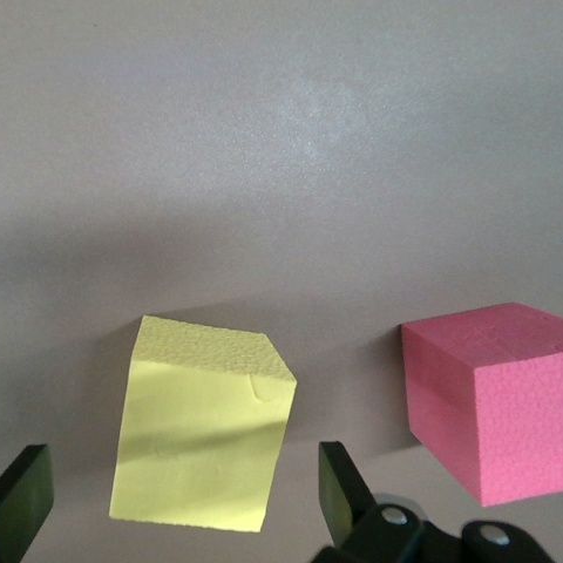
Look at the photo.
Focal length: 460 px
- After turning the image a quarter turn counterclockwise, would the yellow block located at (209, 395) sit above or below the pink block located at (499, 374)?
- below
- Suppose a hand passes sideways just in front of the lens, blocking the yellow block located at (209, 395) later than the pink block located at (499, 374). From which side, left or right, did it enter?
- right
